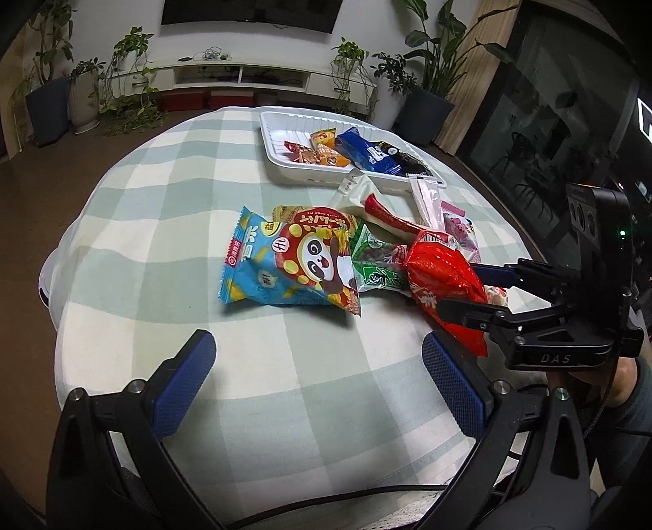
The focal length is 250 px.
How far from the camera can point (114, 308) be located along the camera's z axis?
0.130 meters

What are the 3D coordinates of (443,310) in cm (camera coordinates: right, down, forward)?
(9.0, 3.5, 16.5)

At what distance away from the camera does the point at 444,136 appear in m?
2.274

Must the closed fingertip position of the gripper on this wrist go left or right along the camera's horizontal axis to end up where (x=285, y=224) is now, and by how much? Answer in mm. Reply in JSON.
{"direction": "left", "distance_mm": 23}

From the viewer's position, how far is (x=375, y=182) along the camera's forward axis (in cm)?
30.8

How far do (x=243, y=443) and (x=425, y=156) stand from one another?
58.9 cm

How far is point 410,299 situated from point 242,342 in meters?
0.148

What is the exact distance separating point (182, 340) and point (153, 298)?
0.040m

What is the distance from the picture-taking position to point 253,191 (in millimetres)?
258

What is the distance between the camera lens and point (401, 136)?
214.3 cm

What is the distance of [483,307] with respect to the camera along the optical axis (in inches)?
5.43

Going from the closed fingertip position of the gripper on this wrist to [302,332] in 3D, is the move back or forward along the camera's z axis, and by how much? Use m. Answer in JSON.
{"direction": "forward", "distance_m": 0.042}

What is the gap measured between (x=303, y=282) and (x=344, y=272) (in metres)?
0.039

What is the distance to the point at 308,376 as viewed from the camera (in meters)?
0.152

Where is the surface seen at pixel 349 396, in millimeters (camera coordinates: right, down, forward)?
(21, 89, 149)

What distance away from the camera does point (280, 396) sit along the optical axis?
0.139 metres

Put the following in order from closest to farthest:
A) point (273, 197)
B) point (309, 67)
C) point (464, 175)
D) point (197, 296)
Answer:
point (197, 296) → point (273, 197) → point (309, 67) → point (464, 175)

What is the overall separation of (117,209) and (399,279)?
0.277 metres

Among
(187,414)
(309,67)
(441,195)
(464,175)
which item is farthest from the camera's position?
(464,175)

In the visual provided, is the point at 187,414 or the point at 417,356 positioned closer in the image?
the point at 187,414

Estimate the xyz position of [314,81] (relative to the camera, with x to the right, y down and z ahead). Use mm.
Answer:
(-28, -1339, 1539)

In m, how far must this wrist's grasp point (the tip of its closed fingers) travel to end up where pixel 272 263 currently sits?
0.056

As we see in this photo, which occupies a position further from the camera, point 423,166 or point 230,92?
point 230,92

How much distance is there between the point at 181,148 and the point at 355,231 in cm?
26.4

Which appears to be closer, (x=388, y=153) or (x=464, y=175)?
(x=388, y=153)

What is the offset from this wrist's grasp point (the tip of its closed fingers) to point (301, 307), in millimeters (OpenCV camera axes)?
(-12, -1, 55)

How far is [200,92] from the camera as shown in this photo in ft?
4.717
